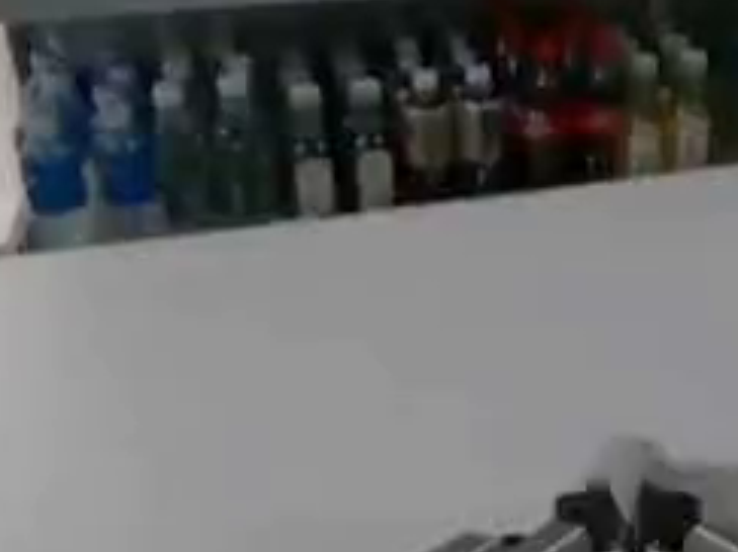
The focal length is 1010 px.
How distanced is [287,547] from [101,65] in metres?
1.133

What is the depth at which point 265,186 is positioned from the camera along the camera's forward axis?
1.269m

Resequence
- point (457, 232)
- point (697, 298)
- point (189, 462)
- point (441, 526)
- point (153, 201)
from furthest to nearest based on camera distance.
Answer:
1. point (153, 201)
2. point (457, 232)
3. point (697, 298)
4. point (189, 462)
5. point (441, 526)

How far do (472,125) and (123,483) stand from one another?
97.8 cm

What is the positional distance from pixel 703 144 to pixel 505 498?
111.4 centimetres

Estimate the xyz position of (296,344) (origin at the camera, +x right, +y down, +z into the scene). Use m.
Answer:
(-0.025, 0.025, 0.383)

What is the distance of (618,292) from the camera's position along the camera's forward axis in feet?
1.292

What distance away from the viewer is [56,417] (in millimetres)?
359

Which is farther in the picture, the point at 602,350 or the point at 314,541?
the point at 602,350

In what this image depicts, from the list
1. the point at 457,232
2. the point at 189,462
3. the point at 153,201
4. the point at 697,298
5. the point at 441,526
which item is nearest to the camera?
the point at 441,526

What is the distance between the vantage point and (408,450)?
326 millimetres

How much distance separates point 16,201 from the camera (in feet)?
4.381

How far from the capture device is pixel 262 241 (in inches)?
17.87

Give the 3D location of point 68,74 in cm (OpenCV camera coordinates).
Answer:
(-36.5, -25.3, 134.2)

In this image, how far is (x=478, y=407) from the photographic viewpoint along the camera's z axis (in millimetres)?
341

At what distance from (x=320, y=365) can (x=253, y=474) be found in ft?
0.192

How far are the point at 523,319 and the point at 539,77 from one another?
35.52 inches

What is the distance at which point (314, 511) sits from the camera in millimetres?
307

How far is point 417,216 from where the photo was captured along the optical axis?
1.507 feet

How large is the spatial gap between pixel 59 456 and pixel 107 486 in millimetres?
24

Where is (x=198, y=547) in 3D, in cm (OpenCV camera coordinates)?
(-4.6, 7.7, 29.9)

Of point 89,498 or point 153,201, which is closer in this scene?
point 89,498

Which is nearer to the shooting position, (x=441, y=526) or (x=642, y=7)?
(x=441, y=526)
